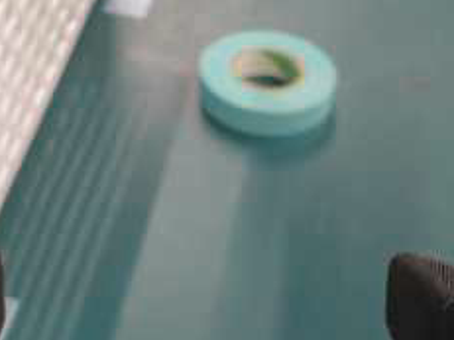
| gripper opening for the turquoise tape | 5.1cm |
| the turquoise tape observed depth | 49.6cm |
